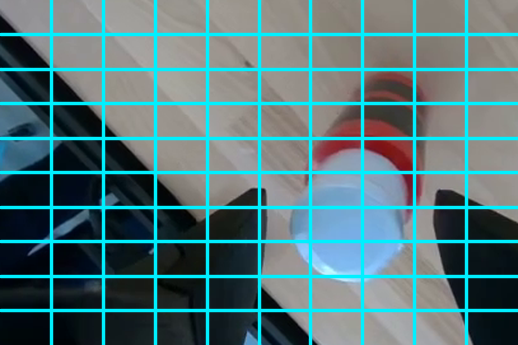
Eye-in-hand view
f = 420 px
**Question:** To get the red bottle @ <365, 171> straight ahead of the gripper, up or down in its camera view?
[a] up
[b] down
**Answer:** a

